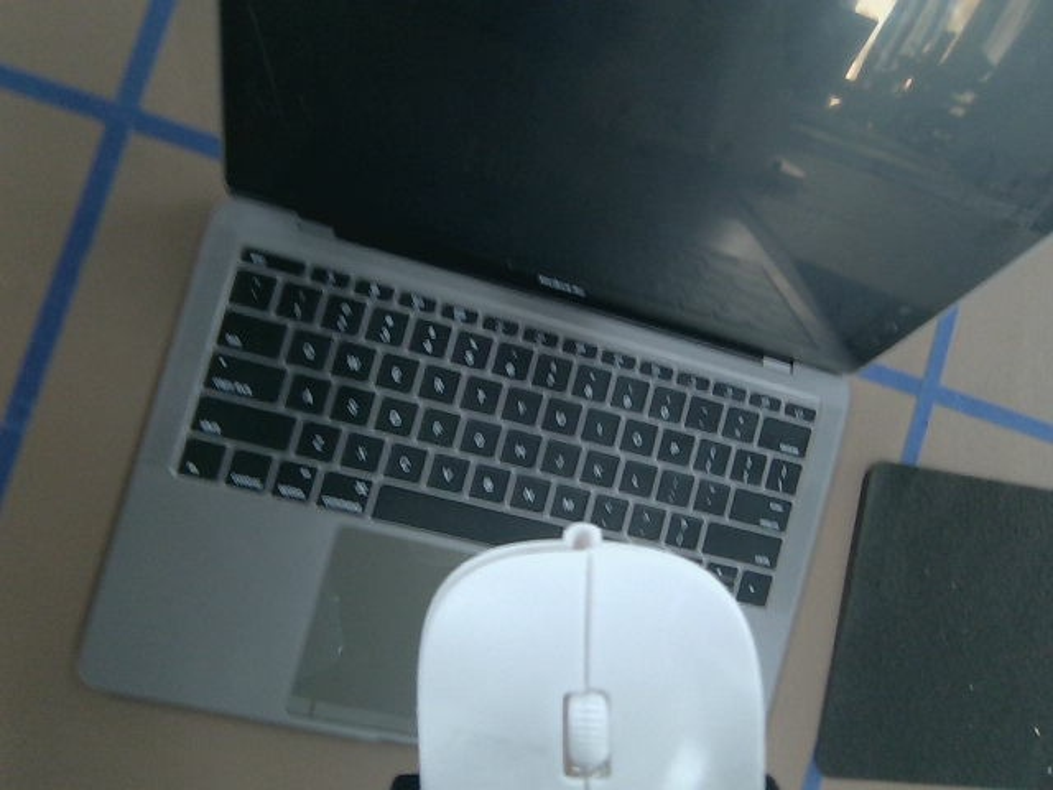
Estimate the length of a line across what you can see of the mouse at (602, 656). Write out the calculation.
Real size ≈ 6.0 cm
Endpoints: (418, 656), (756, 656)
Size in the image = 756 - 418 = 338 px
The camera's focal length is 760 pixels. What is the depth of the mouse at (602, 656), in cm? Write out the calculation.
Depth = focal length · real size / size in the image = 760 · 6.0 / 338 = 13.5 cm
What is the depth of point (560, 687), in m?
0.131
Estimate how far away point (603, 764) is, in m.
0.130
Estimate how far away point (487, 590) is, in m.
0.133
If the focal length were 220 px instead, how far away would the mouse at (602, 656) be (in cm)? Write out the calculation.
Depth = focal length · real size / size in the image = 220 · 6.0 / 338 = 3.9 cm
